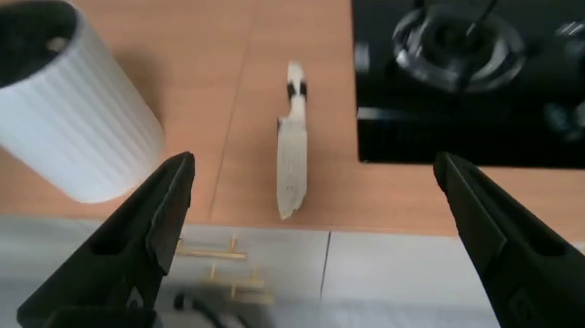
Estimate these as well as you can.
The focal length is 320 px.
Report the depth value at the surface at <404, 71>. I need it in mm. It's about 525 mm away.
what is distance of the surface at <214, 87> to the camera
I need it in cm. 53.1 cm or so.
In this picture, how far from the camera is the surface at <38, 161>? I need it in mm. 322 mm, roughly.
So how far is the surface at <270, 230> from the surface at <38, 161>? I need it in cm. 26.1 cm
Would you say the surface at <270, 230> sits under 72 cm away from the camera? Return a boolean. True
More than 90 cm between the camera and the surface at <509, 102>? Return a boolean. False
